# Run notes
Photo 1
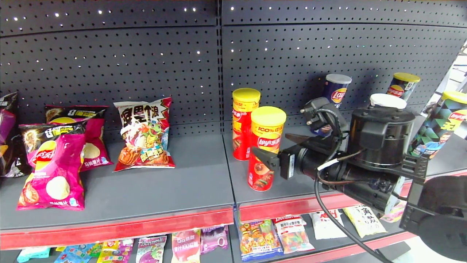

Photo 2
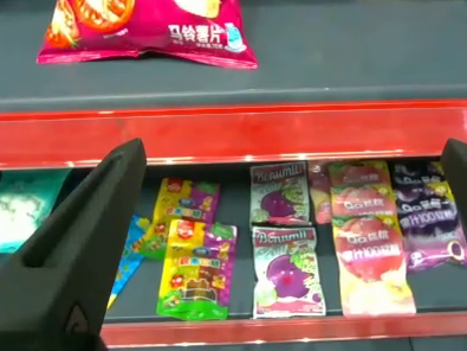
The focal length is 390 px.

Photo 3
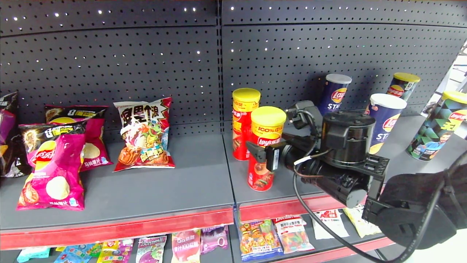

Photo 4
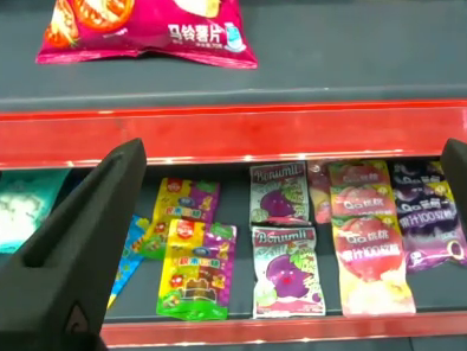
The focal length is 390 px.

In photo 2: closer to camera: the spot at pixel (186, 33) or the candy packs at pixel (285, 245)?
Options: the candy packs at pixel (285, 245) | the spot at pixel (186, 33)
the spot at pixel (186, 33)

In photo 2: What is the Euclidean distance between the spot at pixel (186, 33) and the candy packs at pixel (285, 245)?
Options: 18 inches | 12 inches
18 inches

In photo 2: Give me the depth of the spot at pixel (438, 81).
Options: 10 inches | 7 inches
10 inches

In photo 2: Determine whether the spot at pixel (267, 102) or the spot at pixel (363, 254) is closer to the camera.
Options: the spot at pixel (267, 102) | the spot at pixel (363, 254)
the spot at pixel (267, 102)

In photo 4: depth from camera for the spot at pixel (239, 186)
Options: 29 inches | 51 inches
29 inches

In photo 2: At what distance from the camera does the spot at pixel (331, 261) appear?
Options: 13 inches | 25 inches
25 inches

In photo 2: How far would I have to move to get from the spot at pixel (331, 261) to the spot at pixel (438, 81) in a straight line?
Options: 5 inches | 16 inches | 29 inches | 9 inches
16 inches

